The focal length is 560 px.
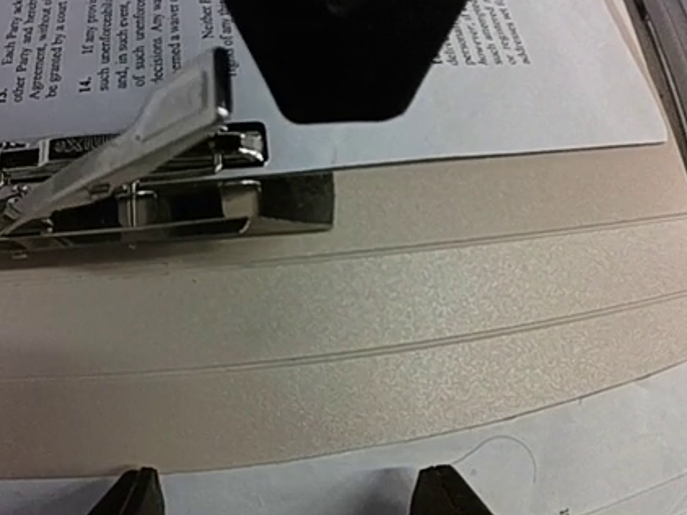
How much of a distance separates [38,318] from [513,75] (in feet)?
0.416

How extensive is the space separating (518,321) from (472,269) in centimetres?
1.6

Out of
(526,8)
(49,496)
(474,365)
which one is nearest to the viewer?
(49,496)

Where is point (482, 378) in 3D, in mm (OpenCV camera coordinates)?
(29, 26, 113)

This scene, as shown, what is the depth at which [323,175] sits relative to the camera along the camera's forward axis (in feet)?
0.385

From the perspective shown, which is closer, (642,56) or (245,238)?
(245,238)

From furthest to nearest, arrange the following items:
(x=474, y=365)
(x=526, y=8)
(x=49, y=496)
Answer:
(x=526, y=8) → (x=474, y=365) → (x=49, y=496)

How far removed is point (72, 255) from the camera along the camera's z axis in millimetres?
104

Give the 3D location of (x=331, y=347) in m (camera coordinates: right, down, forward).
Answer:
(-0.002, 0.018, 0.109)

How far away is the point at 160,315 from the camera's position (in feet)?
0.342

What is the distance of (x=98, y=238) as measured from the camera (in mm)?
104

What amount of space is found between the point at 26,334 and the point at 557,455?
0.114 m

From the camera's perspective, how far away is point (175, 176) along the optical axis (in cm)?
10.7

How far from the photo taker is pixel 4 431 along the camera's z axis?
0.302ft

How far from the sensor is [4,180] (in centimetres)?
10.1

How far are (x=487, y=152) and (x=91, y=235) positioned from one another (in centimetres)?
9.0

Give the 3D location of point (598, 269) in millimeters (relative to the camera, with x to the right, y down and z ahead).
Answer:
(62, 4, 125)

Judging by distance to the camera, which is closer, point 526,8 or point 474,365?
point 474,365

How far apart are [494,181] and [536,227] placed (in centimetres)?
1.5

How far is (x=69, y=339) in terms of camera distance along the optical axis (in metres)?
0.100

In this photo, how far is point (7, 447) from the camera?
91 mm

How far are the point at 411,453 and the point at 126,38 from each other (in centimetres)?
11.3

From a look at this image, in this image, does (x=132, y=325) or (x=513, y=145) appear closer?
(x=132, y=325)
